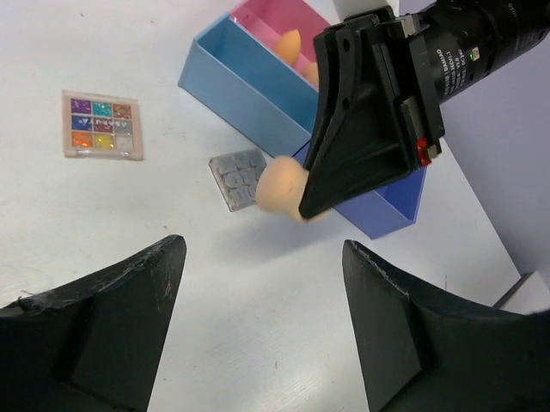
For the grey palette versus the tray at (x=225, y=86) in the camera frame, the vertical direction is down.
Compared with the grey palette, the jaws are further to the right in the image.
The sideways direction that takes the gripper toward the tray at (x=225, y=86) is left.
